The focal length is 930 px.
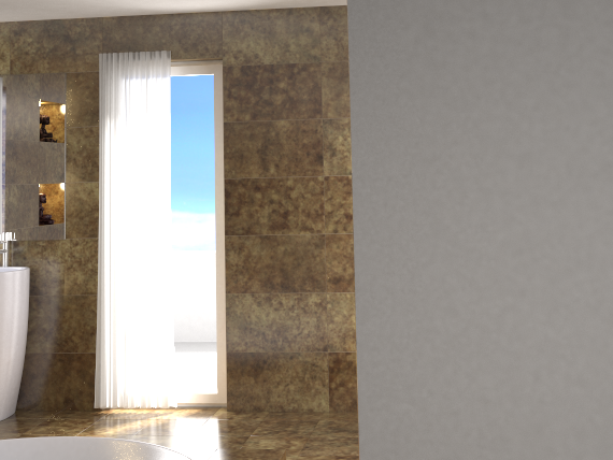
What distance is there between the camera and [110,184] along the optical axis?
19.7 ft

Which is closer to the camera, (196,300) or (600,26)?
(600,26)

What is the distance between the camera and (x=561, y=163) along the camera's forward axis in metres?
1.86

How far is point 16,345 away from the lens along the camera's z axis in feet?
19.4

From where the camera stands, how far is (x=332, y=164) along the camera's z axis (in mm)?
5788

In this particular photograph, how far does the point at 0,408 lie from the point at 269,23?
2.86 metres

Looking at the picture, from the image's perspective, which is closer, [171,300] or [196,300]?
[171,300]

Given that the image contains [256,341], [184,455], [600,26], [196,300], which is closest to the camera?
[600,26]

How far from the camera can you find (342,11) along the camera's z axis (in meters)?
5.72

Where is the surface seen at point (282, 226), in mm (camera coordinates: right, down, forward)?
(-149, -32, 5865)

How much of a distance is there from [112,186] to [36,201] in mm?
533

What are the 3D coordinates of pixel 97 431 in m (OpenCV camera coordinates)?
(-1.20, 1.13, 5.64)

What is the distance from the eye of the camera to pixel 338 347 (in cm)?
585

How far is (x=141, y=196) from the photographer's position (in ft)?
19.6

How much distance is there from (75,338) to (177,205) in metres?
14.9

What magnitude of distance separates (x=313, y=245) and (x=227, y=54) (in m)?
1.33

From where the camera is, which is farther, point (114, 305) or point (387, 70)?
point (114, 305)

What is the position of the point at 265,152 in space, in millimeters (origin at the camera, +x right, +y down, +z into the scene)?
(-260, -493, 5857)

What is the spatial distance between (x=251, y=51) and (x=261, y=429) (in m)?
2.27

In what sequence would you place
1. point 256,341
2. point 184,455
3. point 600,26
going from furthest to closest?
point 256,341 > point 184,455 > point 600,26

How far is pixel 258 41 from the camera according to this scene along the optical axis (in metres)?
5.82

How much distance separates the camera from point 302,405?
5.91 metres

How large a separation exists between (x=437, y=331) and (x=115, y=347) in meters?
4.39
